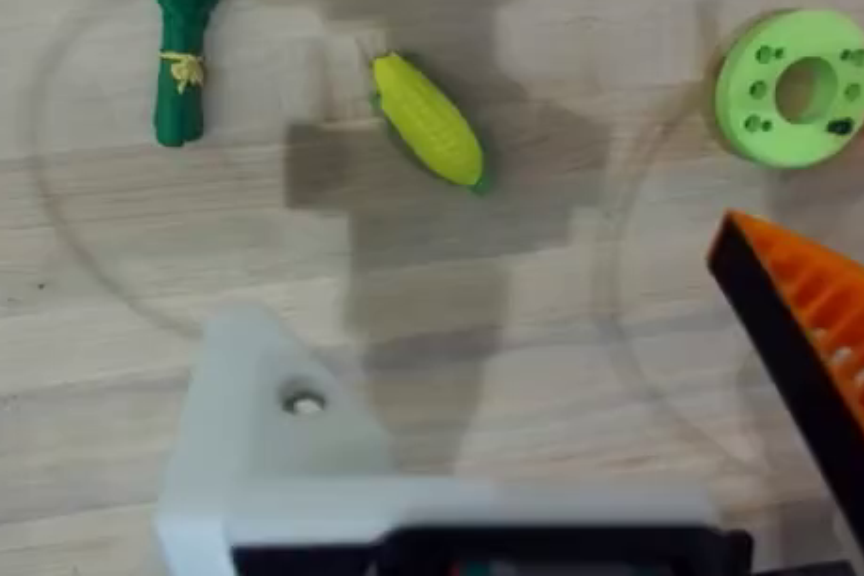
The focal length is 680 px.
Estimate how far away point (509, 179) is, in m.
0.41
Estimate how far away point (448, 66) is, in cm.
40.1
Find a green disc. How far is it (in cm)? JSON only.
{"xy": [816, 38], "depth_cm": 38.7}
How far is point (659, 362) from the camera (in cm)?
44.1
